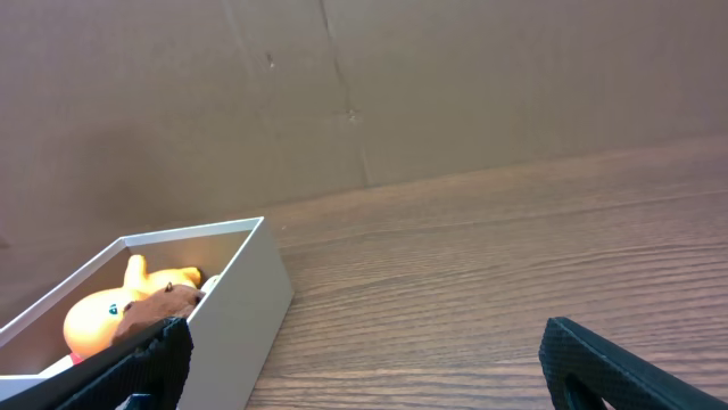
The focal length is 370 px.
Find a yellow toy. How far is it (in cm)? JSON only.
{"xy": [94, 314], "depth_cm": 30.2}
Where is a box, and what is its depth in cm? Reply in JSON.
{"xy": [236, 318], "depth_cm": 30.4}
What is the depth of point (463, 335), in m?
0.317
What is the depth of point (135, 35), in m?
0.565
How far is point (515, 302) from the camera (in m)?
0.336
